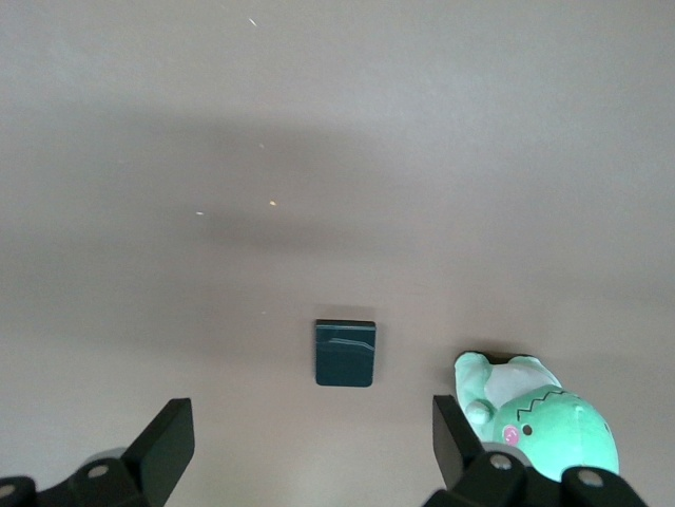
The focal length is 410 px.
Depth of the small black phone from the viewer in inches? Reply in plain English.
It's about 19.3 inches away.
Tell me if the small black phone is wider than 1 inch. (Y/N)
Y
How far off is the green plush dinosaur from whoever took this picture in inches? Reply in plain English.
About 13.6 inches.
Estimate the distance that separates the green plush dinosaur seen at (539, 423) and the small black phone seen at (345, 353). (Unit: inches) Reply in plain English.
approx 8.6 inches
